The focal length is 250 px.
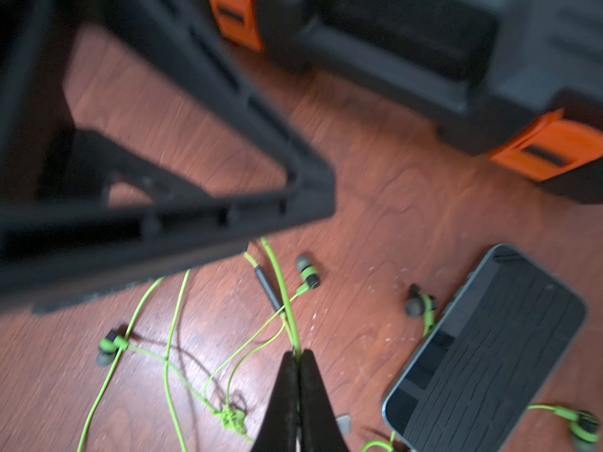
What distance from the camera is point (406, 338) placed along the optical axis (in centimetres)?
18.7

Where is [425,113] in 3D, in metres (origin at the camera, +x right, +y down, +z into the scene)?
(0.082, -0.070, 0.168)

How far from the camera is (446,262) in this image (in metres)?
0.192

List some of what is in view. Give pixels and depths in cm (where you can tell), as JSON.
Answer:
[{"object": "yellow-green earphone cord", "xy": [283, 297]}, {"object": "ribbed black phone", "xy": [487, 351], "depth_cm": 17.7}]

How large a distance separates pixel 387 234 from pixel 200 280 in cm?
14.9

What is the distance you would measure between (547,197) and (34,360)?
415mm

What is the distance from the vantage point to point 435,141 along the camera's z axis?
204 millimetres

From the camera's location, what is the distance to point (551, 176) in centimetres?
16.4

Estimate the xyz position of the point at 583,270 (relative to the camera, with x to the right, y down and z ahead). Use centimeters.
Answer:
(20.5, 3.0, 18.6)

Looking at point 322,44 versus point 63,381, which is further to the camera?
point 63,381

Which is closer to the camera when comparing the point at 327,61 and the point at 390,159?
the point at 327,61

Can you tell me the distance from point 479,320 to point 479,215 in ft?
0.235

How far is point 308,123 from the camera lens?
212mm

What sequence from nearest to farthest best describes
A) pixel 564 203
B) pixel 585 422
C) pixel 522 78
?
pixel 522 78 → pixel 585 422 → pixel 564 203

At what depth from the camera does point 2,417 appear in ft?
0.644

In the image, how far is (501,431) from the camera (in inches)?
6.79

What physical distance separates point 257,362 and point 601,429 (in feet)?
0.774

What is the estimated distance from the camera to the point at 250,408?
18.5 cm
